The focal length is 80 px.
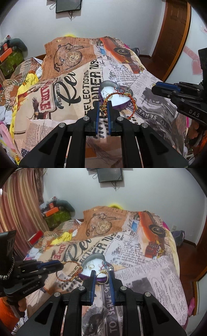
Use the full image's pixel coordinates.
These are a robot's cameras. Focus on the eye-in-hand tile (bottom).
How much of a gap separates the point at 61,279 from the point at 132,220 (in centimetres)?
63.0

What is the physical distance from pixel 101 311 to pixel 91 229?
21.98 inches

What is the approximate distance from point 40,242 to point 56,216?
805 mm

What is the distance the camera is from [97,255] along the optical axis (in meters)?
0.270

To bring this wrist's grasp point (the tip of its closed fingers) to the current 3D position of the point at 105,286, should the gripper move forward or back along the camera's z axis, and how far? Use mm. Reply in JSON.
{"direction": "forward", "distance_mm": 79}

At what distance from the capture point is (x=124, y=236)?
0.402 meters

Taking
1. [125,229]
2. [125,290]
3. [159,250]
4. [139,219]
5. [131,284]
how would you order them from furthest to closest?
[139,219] > [125,229] > [159,250] > [131,284] > [125,290]

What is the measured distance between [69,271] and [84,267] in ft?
0.257

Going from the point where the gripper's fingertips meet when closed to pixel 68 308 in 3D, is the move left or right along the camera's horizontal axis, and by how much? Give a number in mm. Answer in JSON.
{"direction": "left", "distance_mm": 27}

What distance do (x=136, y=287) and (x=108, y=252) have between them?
170 mm

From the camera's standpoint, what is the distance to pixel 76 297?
2.49 inches

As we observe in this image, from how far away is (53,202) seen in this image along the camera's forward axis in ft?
3.707

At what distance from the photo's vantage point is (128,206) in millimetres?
1146

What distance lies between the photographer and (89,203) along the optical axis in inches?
52.27

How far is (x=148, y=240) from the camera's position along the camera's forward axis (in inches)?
17.69

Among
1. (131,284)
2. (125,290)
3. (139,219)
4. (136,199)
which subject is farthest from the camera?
(136,199)

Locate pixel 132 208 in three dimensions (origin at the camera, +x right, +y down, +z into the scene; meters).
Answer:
(0.550, -0.782, 1.144)

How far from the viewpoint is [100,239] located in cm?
37.2

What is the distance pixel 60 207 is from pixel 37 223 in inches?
26.08

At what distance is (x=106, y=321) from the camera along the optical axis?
0.118 meters

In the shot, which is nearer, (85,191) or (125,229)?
(125,229)

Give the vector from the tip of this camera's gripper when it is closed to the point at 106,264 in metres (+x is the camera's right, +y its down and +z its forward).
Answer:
(0.015, -0.001, 0.113)

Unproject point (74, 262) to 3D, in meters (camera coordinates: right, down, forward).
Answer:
(-0.103, 0.038, 0.304)

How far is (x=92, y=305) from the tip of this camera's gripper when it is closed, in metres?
0.095

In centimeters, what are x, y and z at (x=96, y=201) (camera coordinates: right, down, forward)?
(-7.2, -96.5, 126.9)

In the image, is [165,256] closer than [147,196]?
Yes

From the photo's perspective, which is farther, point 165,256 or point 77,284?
point 165,256
